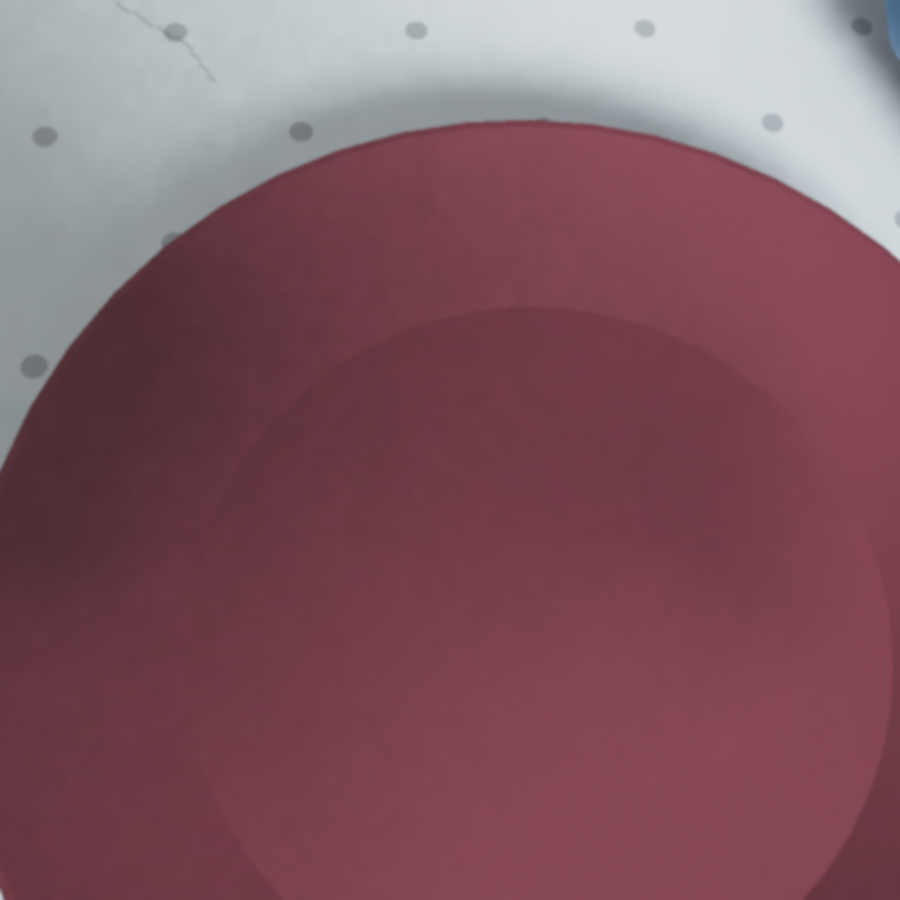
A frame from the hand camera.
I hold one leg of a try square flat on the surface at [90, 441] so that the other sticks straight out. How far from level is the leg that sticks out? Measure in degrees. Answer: 57
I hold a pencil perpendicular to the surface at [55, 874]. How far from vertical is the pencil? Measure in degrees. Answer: 36
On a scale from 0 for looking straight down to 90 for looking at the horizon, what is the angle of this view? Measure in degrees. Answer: 20
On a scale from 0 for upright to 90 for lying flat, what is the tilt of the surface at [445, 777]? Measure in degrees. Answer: 90
